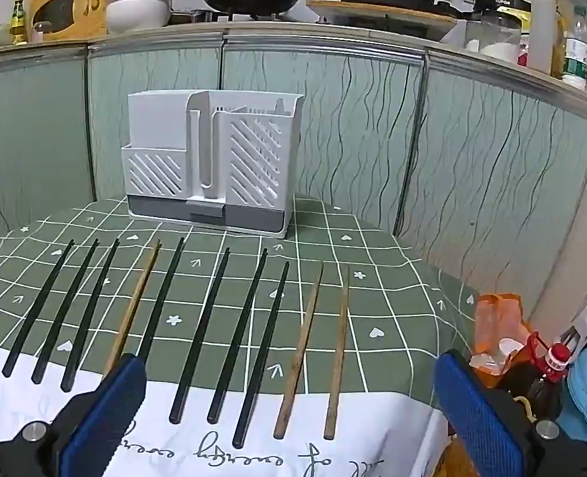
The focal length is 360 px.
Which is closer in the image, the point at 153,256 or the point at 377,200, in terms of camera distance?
the point at 153,256

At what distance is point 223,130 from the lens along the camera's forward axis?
1.379 ft

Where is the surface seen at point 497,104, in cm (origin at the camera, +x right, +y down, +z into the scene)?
(42.1, -28.3, 61.2)

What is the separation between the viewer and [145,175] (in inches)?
18.00

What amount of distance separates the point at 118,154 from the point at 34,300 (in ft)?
2.379

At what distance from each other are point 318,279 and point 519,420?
1.080 ft

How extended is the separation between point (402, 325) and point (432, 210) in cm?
47.9

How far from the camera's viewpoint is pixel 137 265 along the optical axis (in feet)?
1.263

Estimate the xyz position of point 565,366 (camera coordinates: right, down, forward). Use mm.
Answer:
(482, 215, 458)

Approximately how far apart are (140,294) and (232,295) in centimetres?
9.7

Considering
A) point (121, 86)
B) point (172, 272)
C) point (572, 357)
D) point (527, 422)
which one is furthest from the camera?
point (121, 86)

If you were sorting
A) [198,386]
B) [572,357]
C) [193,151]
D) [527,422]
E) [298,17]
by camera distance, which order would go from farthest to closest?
1. [298,17]
2. [572,357]
3. [193,151]
4. [198,386]
5. [527,422]

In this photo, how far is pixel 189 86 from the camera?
78.5 cm

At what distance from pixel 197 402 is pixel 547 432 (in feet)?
0.779

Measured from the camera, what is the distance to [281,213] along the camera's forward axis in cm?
46.0

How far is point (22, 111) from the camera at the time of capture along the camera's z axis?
0.656m

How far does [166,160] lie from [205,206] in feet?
0.269

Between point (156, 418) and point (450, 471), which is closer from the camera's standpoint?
point (156, 418)

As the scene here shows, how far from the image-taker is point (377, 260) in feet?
1.488

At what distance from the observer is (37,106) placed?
702 mm

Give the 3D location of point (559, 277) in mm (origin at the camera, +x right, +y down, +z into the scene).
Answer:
(651, 84, 688)

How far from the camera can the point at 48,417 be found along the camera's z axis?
0.192 m

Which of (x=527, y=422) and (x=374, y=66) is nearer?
(x=527, y=422)
